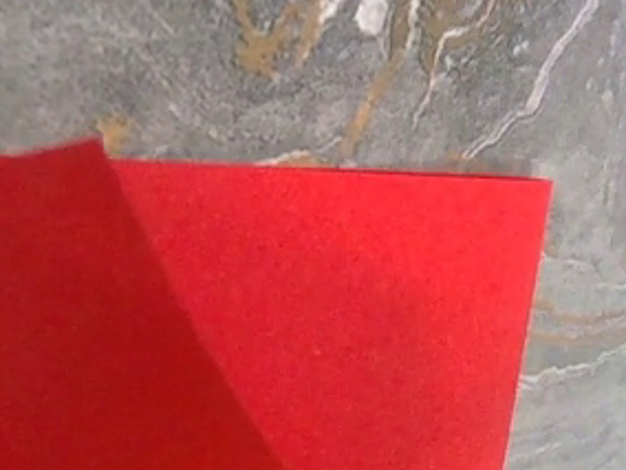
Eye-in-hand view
Find the distance between the spot at (181, 115) and the camera. A rough figure will do.
3 inches.
Find the depth of the spot at (452, 254). A rough figure will do.
4 inches.
Checking: how far is the spot at (475, 466) from my camera right now? A rough figure will do.
4 inches.
Looking at this photo, what's the depth of the spot at (298, 413)? A rough figure will do.
3 inches.
Please compute the straight-line distance between the spot at (589, 457) and the spot at (181, 115). A rough figure will do.
3 inches.
the camera and the spot at (565, 349) more than 6 inches apart?
No.
Could you estimate how far the spot at (477, 113) is from the camera? A rough figure will do.
4 inches.
How far apart, point to point, are the spot at (565, 349) and the spot at (298, 413)? A rough figure will do.
2 inches.
